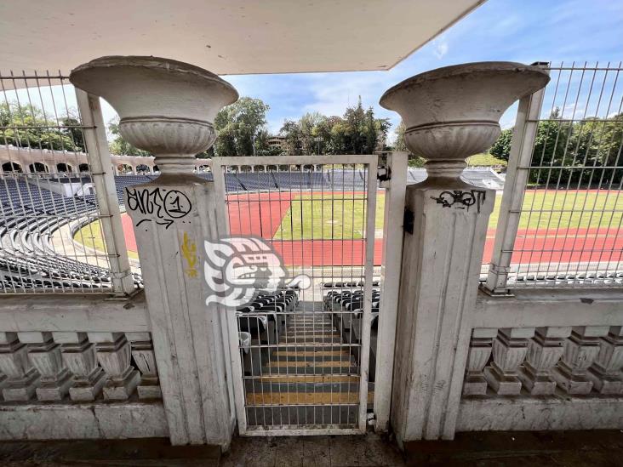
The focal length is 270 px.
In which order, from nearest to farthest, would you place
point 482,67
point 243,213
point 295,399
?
point 482,67, point 295,399, point 243,213

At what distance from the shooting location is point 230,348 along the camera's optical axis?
6.49ft

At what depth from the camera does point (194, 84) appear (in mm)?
1364

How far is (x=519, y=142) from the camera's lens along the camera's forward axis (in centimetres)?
166

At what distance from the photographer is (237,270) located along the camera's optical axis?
2119mm

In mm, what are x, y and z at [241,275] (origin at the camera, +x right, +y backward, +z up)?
(-530, -2039, -315)

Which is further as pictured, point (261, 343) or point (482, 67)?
point (261, 343)

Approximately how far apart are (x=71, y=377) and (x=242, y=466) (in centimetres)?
147

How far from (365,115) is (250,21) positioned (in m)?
40.2

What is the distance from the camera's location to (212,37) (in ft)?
10.8

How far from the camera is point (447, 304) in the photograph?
5.61ft

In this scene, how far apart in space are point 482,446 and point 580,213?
5.72 feet

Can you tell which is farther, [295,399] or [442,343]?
[295,399]

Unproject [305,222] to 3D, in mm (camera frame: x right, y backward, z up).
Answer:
(-215, -10492, 430)

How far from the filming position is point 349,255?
1077 cm

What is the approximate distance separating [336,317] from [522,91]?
3993 mm

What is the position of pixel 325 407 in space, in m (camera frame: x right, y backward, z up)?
(0.12, -2.33, -1.50)

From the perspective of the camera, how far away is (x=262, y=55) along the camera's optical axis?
13.3 feet

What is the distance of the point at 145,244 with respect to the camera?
5.27 ft

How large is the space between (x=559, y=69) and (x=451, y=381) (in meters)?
2.08

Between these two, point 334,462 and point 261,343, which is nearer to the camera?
point 334,462

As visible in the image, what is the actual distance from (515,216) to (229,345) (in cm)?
214

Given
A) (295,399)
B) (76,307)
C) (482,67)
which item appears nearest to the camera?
(482,67)
